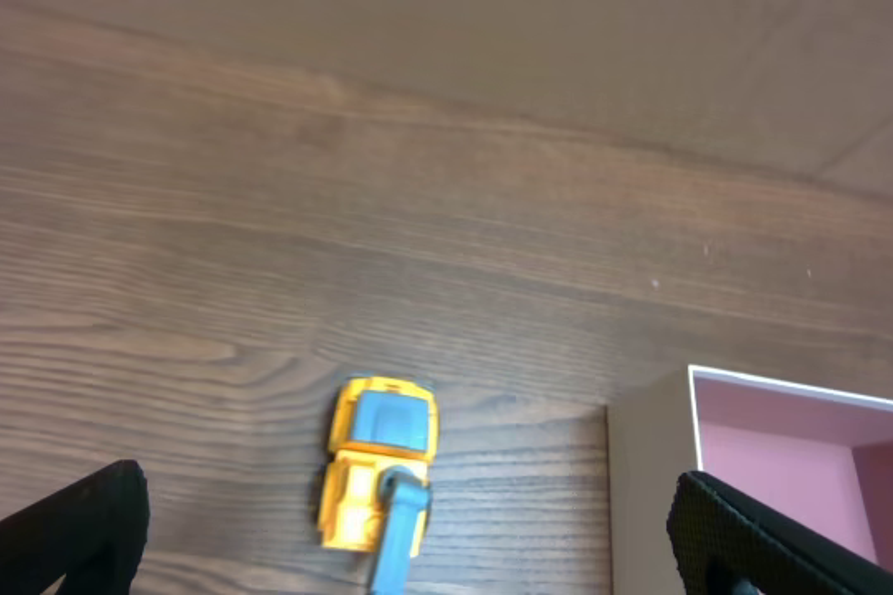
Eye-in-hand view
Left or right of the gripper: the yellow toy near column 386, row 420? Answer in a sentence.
To bring the tool in line with the yellow toy near column 386, row 420, nudge it left.
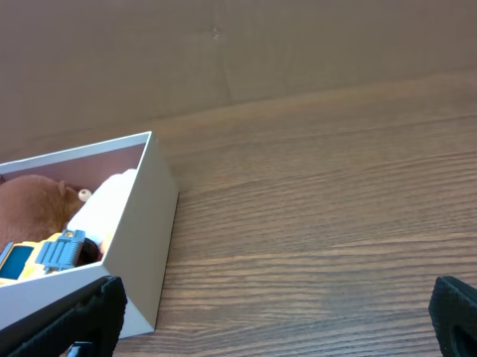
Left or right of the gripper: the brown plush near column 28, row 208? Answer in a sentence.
To bring the tool in line with the brown plush near column 28, row 208, nudge it left.
